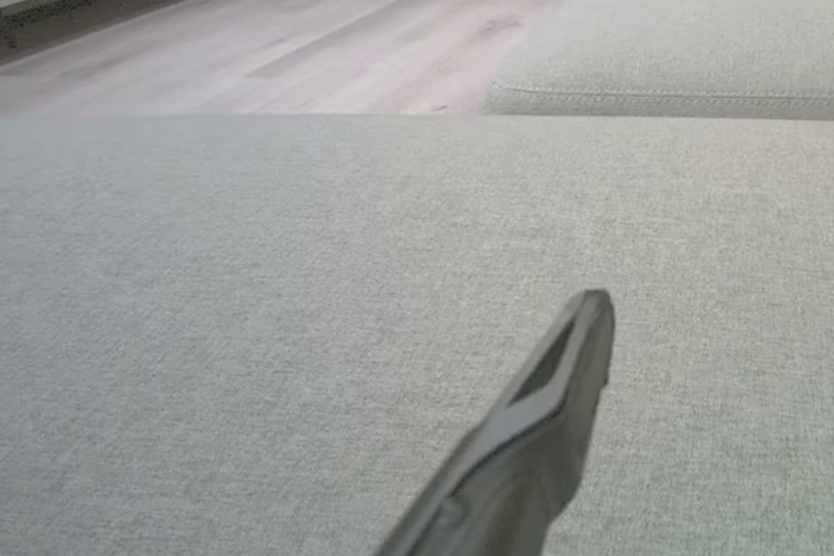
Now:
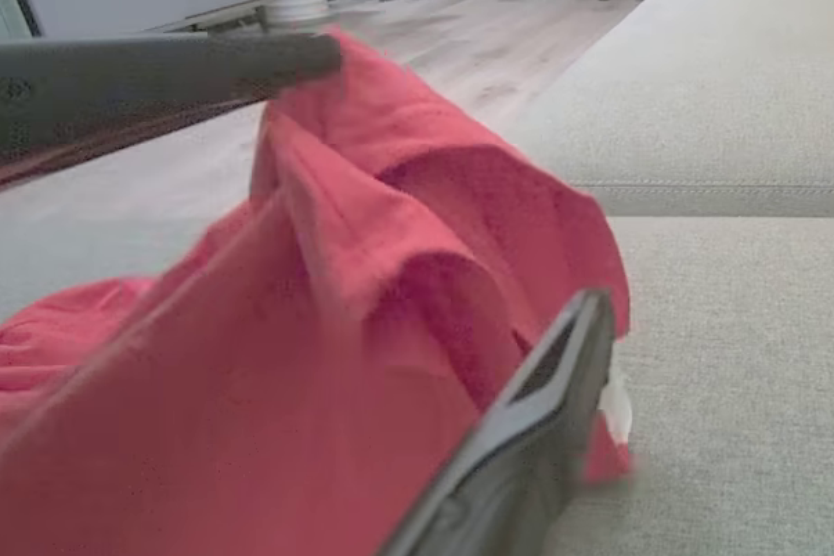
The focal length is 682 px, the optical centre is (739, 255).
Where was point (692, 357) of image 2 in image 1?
[709, 218]
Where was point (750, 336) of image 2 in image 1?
[762, 204]
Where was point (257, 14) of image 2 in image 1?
out of view
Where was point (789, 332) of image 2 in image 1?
[798, 202]
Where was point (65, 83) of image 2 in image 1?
moved
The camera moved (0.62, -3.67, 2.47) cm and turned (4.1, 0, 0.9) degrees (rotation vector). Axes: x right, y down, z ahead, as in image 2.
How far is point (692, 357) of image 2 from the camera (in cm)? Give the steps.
Match in image 1: (709, 218)
Lens distortion: small
With the camera's turn undone = (709, 218) rotated by (-4.1, 0, -0.9) degrees = (709, 267)
Parallax in y = 267 - 357 = -90 px
Pixels from centre = 267 - 255 = 12 px
Depth = (focal length * move down - pixels from centre * move ahead) / parallax = (682 * (-3.67) - 12 * 2.47) / (-90) = (-2502.94 - 29.64) / (-90) = -2532.58 / (-90) = 28.1 cm
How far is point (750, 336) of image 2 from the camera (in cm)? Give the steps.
Match in image 1: (762, 204)
Lens distortion: small
With the camera's turn undone = (762, 204) rotated by (-4.1, 0, -0.9) degrees = (762, 253)
Parallax in y = 253 - 336 = -83 px
Pixels from centre = 253 - 255 = -2 px
Depth = (focal length * move down - pixels from centre * move ahead) / parallax = (682 * (-3.67) - (-2) * 2.47) / (-83) = (-2502.94 - (-4.94)) / (-83) = -2498 / (-83) = 30.1 cm
